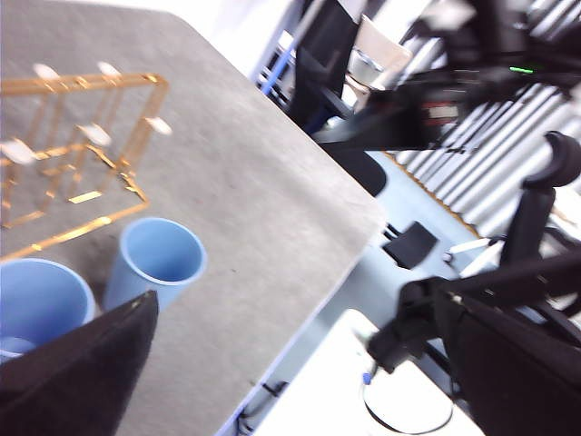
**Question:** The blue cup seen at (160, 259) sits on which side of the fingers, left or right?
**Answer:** Left.

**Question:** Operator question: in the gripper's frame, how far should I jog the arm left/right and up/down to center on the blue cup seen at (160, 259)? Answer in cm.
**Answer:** Left by 15.2 centimetres; down by 13.2 centimetres.

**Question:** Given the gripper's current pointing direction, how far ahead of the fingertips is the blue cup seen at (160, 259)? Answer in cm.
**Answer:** Approximately 30.0 centimetres.

